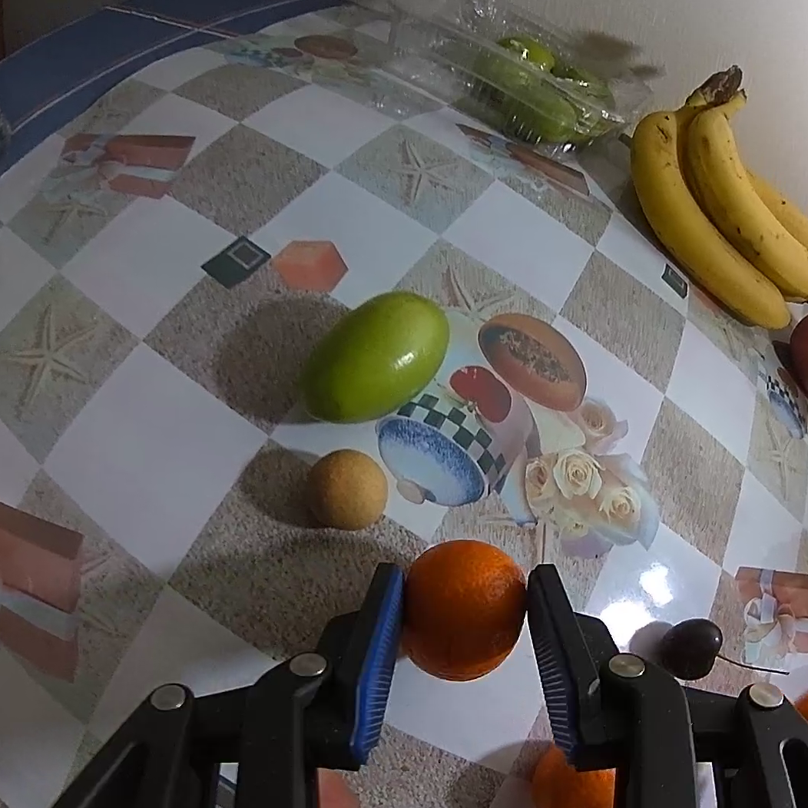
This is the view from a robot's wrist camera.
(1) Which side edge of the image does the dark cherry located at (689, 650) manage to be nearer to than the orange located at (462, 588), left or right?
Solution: Right
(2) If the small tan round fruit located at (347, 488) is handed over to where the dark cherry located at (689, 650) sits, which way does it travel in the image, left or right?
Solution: Right
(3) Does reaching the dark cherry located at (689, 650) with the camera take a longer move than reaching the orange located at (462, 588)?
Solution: Yes
